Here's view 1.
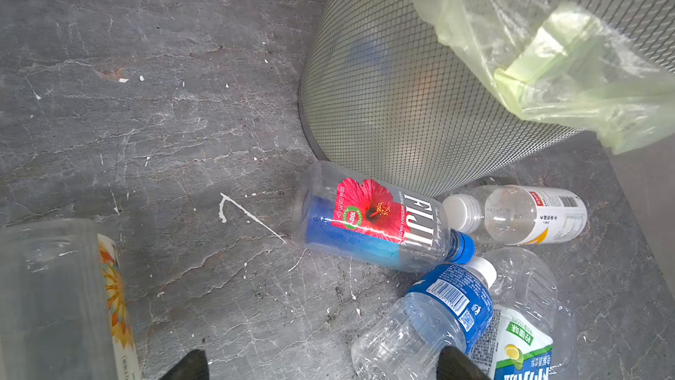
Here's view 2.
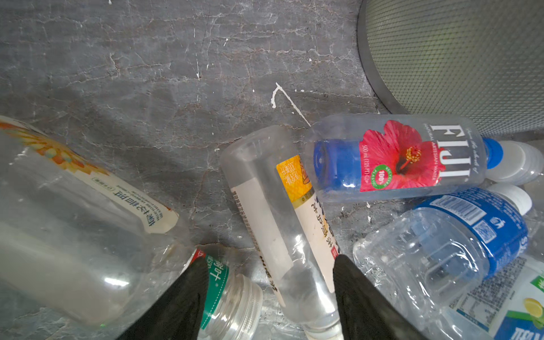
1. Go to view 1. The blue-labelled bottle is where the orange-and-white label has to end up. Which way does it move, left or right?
left
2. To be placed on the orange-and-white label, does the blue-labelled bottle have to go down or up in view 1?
up
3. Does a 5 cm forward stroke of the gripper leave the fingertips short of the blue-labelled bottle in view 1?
yes
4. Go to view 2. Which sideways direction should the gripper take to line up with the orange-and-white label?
right
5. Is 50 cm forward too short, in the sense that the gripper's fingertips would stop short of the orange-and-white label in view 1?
no
